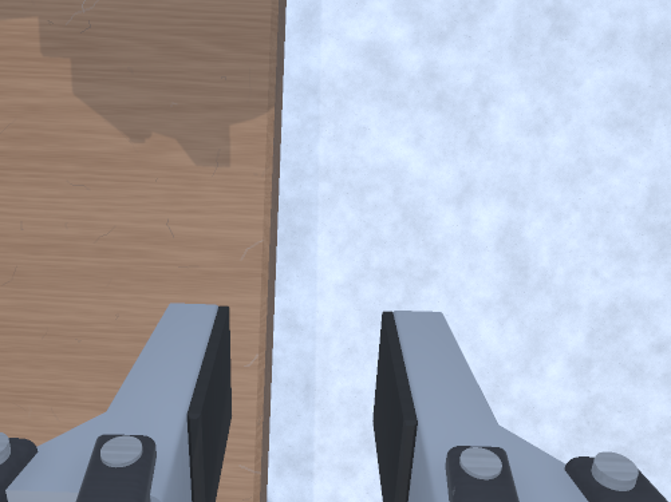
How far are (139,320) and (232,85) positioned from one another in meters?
0.080

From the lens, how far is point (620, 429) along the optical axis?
1.103 metres

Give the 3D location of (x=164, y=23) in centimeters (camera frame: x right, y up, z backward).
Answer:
(-5.2, 6.9, -18.7)

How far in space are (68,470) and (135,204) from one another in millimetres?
134

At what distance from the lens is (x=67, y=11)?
0.611ft

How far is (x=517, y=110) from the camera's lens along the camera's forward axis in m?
1.036

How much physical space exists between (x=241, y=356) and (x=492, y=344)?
0.942 meters

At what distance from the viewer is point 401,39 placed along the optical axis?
102.3cm

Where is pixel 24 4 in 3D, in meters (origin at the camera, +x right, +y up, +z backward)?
(-0.094, 0.075, -0.186)

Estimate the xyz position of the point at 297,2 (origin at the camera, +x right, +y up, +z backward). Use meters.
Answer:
(-0.061, 0.404, -1.015)

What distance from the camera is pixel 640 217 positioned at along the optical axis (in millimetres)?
1058

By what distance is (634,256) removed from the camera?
1.066 m

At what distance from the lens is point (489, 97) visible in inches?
40.70

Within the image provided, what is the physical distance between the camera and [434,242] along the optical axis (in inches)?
41.87

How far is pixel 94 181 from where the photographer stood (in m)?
0.193
